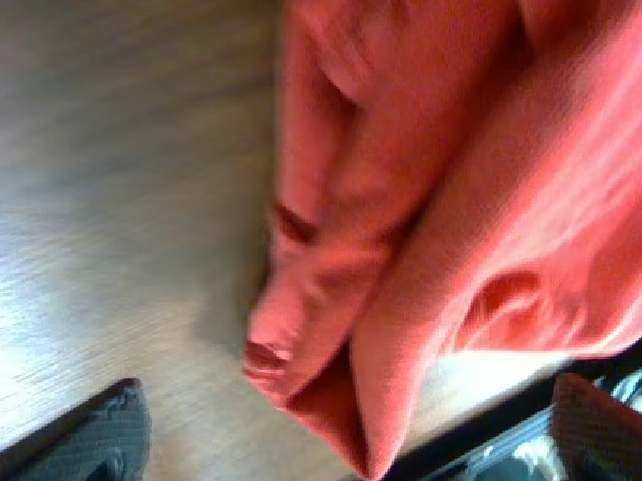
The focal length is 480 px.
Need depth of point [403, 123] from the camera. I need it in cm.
10.7 centimeters.

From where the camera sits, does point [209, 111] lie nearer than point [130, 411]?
No.

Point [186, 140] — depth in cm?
13.2 centimeters.

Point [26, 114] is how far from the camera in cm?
11.4 centimeters.

